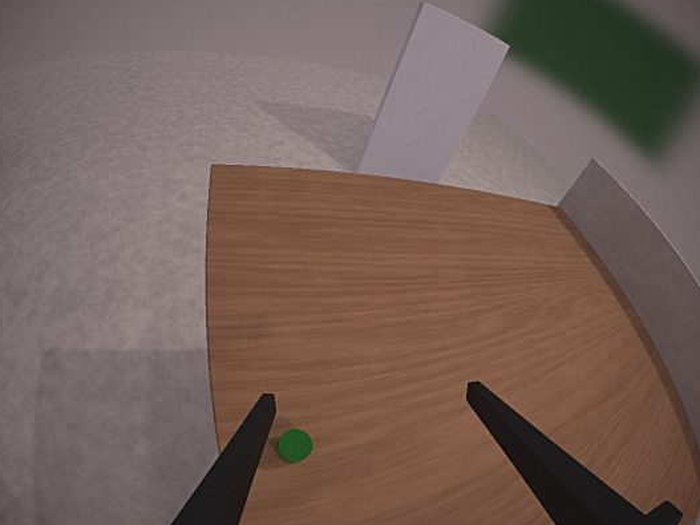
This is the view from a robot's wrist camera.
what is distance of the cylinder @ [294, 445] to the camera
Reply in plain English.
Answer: Measured from the camera, the cylinder @ [294, 445] is 18.8 cm away.
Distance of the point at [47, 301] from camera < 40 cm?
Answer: no
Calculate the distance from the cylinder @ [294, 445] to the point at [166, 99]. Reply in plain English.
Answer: As the crow flies, the cylinder @ [294, 445] to the point at [166, 99] is 271.1 cm.
